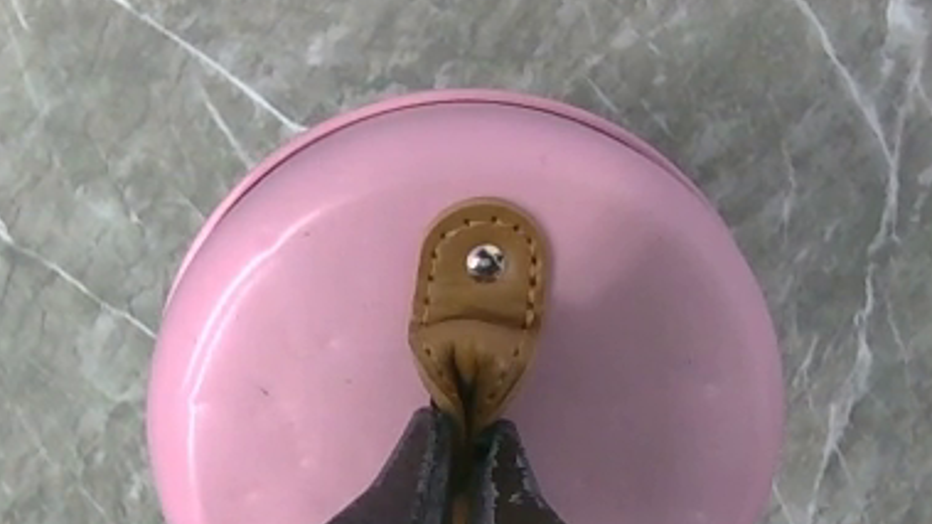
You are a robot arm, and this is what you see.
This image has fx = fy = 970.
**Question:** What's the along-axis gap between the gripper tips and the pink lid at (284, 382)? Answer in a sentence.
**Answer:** In the gripper's forward direction, the gap from the tips to the pink lid at (284, 382) measures 8 millimetres.

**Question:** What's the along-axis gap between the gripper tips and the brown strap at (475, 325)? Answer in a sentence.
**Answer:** In the gripper's forward direction, the gap from the tips to the brown strap at (475, 325) measures 10 millimetres.

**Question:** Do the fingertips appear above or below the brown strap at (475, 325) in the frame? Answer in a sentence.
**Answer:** In the frame, the fingertips are below the brown strap at (475, 325).

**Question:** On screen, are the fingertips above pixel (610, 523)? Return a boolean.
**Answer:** True.

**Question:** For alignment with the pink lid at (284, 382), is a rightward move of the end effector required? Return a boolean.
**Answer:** False

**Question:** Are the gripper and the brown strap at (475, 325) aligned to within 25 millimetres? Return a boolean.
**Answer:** True

